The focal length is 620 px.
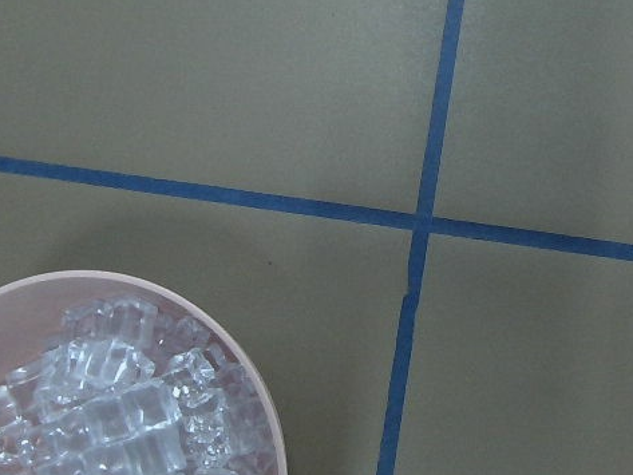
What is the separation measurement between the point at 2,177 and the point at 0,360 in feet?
0.436

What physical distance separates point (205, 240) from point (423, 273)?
5.45 inches

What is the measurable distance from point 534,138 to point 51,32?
32.5cm

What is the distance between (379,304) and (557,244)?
0.114m

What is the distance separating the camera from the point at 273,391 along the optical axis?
0.378m

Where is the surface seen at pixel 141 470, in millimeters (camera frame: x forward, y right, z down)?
(326, -91, 121)

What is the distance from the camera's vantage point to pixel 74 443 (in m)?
0.331

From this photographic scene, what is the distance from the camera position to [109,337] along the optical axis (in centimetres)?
33.3

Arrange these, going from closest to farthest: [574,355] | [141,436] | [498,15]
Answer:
[141,436] < [574,355] < [498,15]

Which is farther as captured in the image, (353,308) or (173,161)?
(173,161)

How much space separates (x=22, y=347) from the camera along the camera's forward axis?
35.3 centimetres

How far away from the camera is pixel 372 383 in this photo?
14.57 inches

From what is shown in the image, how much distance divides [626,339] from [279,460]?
0.217m

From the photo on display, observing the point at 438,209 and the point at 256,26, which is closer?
the point at 438,209

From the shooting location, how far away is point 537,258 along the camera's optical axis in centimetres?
36.5

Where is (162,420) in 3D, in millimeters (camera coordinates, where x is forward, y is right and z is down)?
(326, -80, 95)

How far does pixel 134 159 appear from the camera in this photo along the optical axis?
0.410m

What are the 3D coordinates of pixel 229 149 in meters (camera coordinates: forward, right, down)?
(0.402, -0.055, -0.056)

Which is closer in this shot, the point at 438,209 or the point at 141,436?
the point at 141,436

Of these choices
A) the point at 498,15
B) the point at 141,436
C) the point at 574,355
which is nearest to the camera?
the point at 141,436

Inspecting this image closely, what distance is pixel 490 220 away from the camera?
0.372m

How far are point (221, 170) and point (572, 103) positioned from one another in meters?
0.223

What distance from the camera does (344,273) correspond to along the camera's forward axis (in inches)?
15.00
